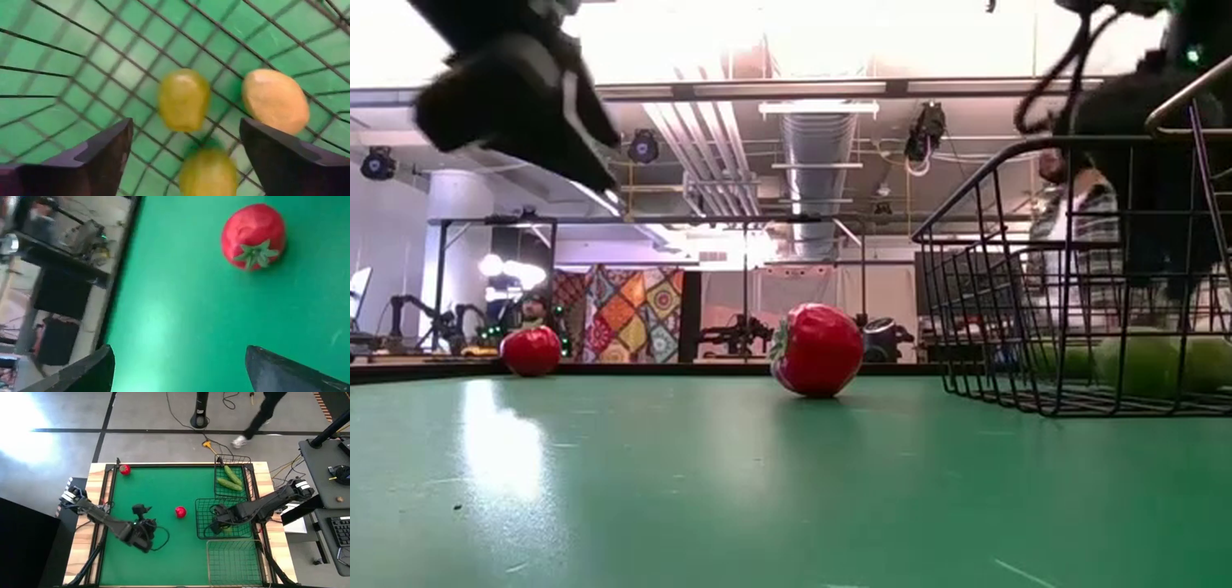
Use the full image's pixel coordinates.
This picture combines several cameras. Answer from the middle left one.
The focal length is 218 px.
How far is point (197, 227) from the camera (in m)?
0.361
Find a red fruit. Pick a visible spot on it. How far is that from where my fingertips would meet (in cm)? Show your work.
Where the fingertips would meet: at (181, 354), depth ≈ 11.0 cm
Red fruit: at (253, 235), depth ≈ 21.4 cm
Ahead = object depth − fingertip depth = 21.4 − 11.0 = 10.4 cm
Right of the fingertips ≈ 8.1 cm
Down from the fingertips ≈ -10.0 cm
Total distance = √(ahead² + right² + down²) = √(10.4² + 8.1² + (-10.0)²) = 16.5 cm
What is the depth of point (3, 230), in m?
2.660
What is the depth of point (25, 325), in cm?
282.8
